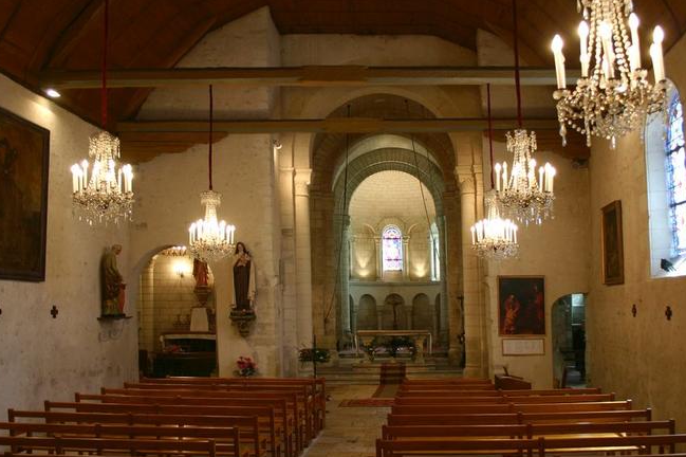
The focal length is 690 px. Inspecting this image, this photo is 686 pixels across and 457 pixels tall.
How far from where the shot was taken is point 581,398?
27.1 feet

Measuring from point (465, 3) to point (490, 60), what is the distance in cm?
158

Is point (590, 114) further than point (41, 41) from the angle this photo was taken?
No

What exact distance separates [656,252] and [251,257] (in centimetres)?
767

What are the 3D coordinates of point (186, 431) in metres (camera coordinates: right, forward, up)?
(-1.47, 6.45, -1.90)

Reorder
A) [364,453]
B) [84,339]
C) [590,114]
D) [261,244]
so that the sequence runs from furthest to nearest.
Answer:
1. [261,244]
2. [84,339]
3. [364,453]
4. [590,114]

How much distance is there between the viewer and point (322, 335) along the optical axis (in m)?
20.6

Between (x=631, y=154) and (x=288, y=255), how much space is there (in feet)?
27.5

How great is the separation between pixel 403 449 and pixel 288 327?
35.7ft

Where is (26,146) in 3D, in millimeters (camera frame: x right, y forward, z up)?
(-4743, 10444, 1228)

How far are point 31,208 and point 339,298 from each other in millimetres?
14092

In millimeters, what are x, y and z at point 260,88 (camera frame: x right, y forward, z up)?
(-1710, 14364, 2908)

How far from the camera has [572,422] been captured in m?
6.90

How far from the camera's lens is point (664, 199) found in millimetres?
10328

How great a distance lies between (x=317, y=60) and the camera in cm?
1625

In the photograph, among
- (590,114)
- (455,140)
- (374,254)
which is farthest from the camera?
(374,254)

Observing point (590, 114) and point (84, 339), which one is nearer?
point (590, 114)

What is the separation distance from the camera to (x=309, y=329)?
17.0 meters

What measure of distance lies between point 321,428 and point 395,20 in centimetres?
898

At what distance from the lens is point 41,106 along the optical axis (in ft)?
36.4

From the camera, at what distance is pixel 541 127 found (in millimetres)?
14073

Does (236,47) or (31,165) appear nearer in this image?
(31,165)

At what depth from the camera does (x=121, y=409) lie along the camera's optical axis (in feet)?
26.7
